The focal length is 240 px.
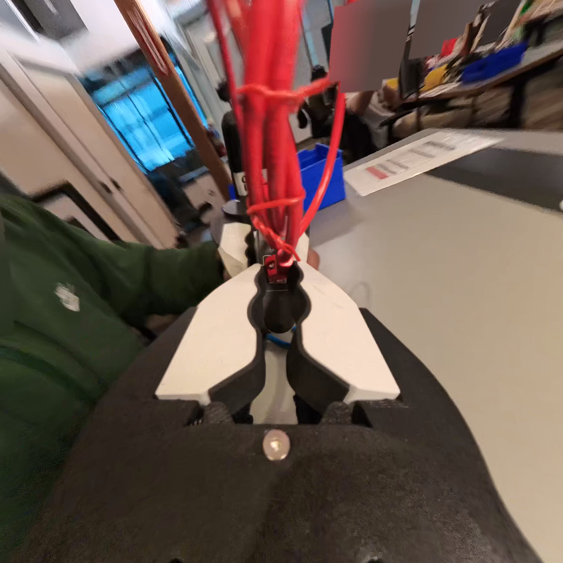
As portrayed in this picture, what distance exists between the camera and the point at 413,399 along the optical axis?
6.2 cm

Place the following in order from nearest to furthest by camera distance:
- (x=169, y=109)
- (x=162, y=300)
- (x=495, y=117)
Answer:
1. (x=162, y=300)
2. (x=495, y=117)
3. (x=169, y=109)

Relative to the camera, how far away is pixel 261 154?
0.091 metres

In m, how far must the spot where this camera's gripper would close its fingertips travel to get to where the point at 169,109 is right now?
5.267

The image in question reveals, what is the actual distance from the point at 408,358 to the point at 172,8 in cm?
573.1

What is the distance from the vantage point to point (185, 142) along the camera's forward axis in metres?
4.313

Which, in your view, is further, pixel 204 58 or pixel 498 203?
pixel 204 58

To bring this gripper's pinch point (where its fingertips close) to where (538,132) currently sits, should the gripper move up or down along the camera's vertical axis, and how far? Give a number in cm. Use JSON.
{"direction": "up", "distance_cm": 26.7}

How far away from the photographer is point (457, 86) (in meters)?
1.858

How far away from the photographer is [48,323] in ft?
0.804

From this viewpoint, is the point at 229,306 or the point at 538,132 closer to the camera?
the point at 229,306

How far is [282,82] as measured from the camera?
7.6cm

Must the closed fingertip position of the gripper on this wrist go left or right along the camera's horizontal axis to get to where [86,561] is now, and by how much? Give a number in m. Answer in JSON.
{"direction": "left", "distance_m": 0.029}

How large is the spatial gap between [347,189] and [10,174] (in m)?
2.760

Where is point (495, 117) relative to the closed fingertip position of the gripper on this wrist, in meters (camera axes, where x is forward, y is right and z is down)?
(2.555, 2.442, -1.870)

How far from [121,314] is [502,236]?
562mm

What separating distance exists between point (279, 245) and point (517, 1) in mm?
3077

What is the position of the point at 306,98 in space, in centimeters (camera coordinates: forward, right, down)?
(364.4, 39.1, -281.6)

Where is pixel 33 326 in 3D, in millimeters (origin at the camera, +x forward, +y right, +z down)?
(229, -241, 44)

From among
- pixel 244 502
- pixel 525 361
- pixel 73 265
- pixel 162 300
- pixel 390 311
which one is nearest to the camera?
pixel 244 502

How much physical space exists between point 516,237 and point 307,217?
0.988 feet

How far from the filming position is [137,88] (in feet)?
12.374

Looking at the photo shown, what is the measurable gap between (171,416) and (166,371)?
0.015 meters

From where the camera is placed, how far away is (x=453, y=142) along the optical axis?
549 mm

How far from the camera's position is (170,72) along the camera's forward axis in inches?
89.56

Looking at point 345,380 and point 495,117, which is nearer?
point 345,380

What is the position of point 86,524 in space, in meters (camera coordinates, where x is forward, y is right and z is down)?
(0.040, -0.033, 0.041)
